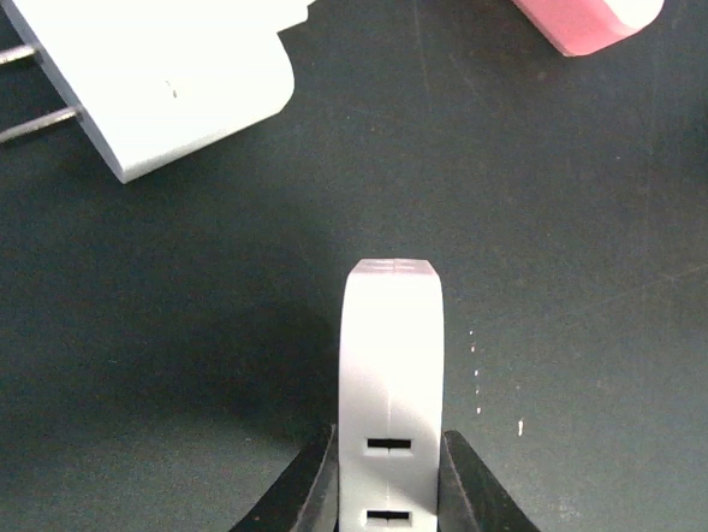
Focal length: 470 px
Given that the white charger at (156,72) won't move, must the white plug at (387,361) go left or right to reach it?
left

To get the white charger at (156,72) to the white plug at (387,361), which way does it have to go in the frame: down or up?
down

